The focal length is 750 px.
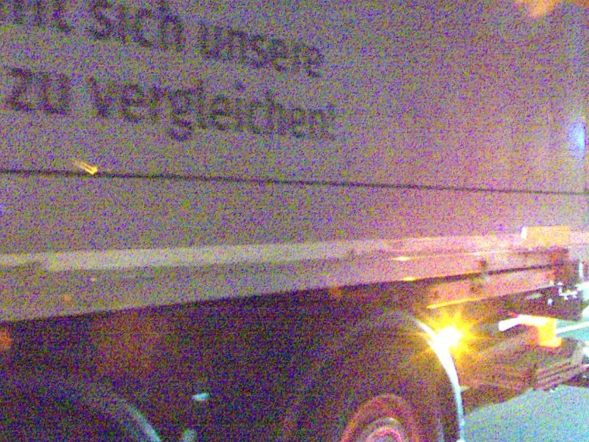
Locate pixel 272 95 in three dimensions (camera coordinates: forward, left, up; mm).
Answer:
(2240, 72, 360)

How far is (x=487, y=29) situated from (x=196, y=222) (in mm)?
1902

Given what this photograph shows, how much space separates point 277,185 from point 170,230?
0.57 meters

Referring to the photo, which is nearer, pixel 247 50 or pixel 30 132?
pixel 30 132

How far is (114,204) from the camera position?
1786 mm

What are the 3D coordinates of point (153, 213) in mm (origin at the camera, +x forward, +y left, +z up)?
(1888, 364, 19)

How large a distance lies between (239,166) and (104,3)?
63 cm

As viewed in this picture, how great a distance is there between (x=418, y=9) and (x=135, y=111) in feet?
4.81

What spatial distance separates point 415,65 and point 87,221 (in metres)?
1.65

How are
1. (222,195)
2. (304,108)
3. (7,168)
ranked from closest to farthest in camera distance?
(7,168) < (222,195) < (304,108)

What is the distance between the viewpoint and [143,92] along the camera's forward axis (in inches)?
73.4

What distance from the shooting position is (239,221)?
225cm

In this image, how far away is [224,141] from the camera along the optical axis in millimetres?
2174

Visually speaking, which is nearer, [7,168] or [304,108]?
[7,168]

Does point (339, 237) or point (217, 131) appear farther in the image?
point (339, 237)

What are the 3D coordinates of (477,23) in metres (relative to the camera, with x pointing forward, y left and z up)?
(3.32, -0.76, 0.81)

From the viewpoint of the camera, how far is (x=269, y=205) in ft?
7.84

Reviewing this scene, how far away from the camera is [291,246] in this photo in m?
2.42

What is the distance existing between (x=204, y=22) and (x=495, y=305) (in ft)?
10.2

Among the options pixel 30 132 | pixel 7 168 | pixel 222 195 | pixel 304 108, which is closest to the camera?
pixel 7 168

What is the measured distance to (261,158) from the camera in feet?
7.73

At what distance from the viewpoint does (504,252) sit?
11.6ft

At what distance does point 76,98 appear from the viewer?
5.74 ft
